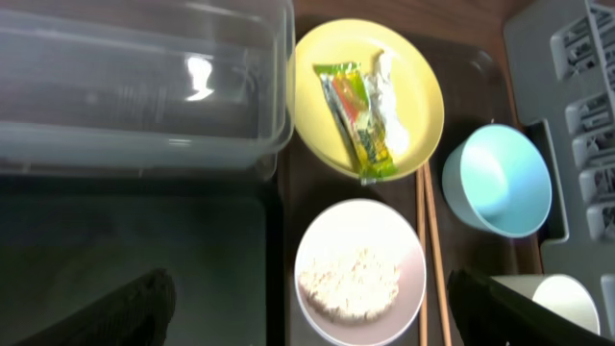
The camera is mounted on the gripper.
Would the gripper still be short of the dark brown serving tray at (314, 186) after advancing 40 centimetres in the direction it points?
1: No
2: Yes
1

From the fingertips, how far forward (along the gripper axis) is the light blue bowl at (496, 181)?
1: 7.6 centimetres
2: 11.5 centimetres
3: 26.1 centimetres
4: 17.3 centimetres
3

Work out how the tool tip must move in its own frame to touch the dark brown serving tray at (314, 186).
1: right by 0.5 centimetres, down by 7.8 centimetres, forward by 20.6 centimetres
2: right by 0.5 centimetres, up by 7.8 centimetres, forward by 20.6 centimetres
1

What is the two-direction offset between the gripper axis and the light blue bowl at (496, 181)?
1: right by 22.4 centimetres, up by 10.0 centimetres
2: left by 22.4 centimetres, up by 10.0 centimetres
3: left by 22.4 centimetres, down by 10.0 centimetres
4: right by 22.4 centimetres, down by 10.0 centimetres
4

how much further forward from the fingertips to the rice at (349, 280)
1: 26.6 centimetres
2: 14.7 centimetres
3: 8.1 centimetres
2

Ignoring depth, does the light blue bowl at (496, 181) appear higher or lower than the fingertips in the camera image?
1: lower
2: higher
2

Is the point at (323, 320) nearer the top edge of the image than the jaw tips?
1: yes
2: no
2

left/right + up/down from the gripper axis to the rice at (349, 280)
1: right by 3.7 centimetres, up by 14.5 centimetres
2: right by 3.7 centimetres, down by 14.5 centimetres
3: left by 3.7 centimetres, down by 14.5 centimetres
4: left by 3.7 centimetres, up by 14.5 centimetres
2

